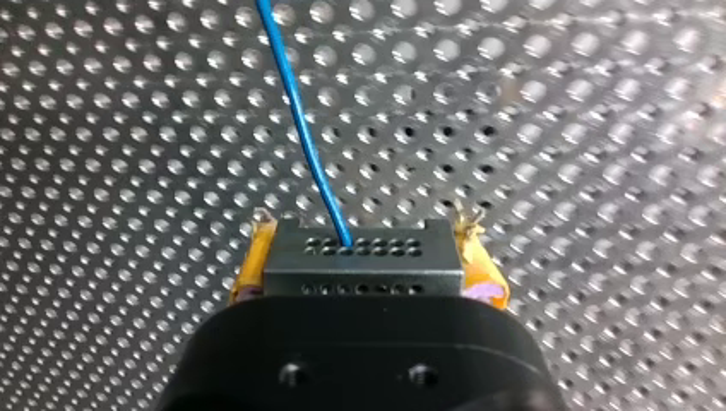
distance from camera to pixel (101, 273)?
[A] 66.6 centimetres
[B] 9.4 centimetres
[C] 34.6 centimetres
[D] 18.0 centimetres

C

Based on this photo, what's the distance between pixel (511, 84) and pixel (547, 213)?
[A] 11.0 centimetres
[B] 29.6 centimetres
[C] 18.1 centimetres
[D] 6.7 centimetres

D

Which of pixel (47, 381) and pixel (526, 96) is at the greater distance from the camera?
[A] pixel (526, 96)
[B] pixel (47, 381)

B

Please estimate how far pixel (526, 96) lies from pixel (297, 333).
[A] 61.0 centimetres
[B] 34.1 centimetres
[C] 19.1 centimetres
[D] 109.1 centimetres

C

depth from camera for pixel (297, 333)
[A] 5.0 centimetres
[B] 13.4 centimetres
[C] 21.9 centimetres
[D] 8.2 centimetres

D

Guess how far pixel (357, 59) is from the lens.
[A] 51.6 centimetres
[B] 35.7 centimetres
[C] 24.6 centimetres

C

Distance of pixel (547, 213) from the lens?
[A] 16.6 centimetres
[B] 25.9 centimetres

B

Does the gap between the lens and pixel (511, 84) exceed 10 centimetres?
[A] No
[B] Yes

B

